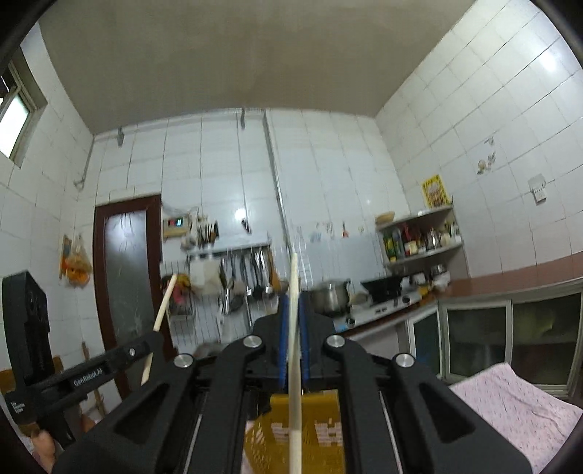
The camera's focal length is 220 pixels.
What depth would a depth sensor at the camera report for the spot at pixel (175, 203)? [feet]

approx. 4.9 feet

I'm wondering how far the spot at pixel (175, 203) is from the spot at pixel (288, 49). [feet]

approx. 4.9 feet

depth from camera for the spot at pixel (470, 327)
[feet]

approx. 3.2 feet

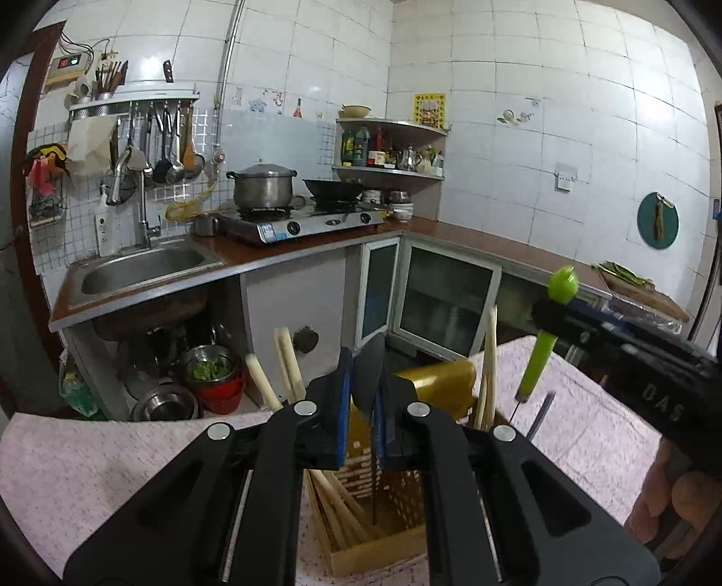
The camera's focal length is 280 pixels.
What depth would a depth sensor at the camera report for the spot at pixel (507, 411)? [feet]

approx. 1.1 feet

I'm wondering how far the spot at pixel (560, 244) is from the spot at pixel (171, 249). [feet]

approx. 6.6 feet

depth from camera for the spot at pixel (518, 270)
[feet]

approx. 3.6 feet

